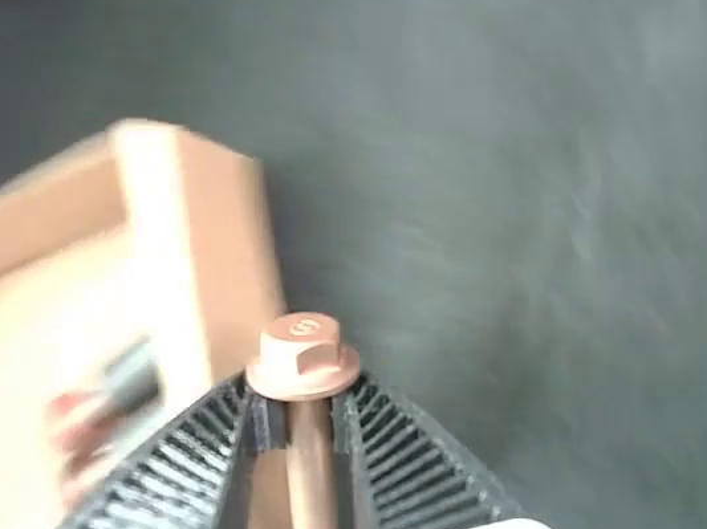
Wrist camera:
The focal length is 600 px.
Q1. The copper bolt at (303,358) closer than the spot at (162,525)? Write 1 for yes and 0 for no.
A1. 0

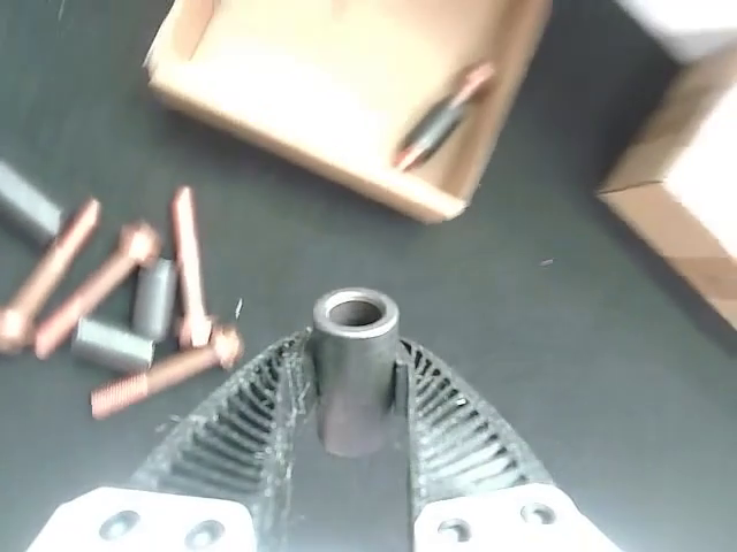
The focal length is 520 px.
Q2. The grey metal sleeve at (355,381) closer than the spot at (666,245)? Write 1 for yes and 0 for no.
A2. 1

